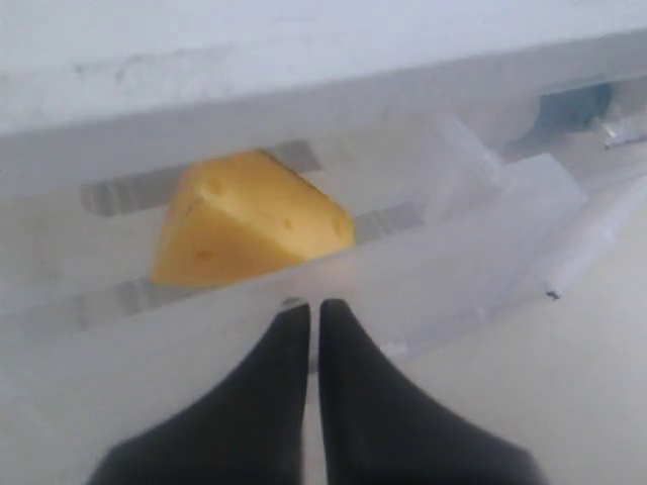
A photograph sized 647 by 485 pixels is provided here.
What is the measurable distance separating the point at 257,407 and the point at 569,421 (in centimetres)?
32.8

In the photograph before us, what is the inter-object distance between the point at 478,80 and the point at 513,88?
0.68 inches

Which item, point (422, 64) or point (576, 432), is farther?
point (576, 432)

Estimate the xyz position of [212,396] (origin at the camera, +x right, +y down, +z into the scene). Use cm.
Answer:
(-1.6, 2.6, 7.3)

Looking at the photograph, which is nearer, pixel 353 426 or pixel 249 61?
pixel 353 426

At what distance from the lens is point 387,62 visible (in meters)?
0.143

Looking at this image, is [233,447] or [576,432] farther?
[576,432]

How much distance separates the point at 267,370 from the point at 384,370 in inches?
0.75

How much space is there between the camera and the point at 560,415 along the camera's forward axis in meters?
0.330

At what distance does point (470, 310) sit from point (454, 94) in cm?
21.8

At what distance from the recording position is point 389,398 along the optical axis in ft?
0.235

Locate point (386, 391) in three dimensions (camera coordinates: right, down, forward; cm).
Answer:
(1.0, 2.5, 7.4)

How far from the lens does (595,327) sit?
377 millimetres

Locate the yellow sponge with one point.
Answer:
(242, 216)

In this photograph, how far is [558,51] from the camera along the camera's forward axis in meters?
0.167

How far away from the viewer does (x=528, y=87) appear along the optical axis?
0.171 m

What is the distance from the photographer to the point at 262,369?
8.2 centimetres

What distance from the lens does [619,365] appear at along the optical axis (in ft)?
1.178

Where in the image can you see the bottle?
[577, 106]
